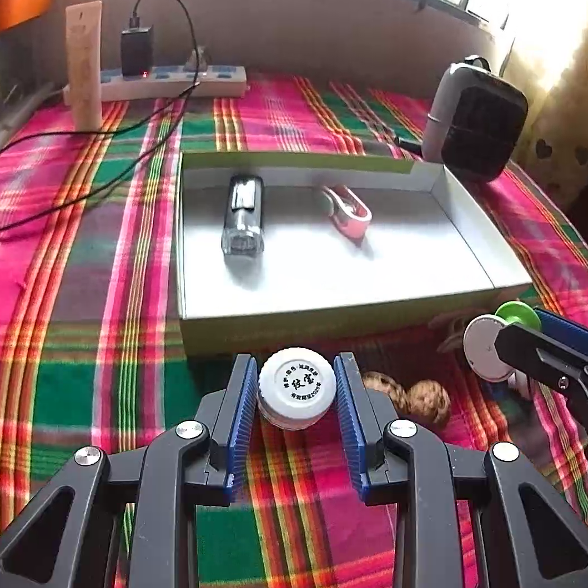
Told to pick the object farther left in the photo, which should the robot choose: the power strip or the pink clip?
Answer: the power strip
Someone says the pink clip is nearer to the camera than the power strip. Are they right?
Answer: yes
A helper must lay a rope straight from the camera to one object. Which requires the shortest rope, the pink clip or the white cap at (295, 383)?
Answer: the white cap
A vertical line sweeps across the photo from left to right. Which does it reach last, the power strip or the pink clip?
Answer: the pink clip
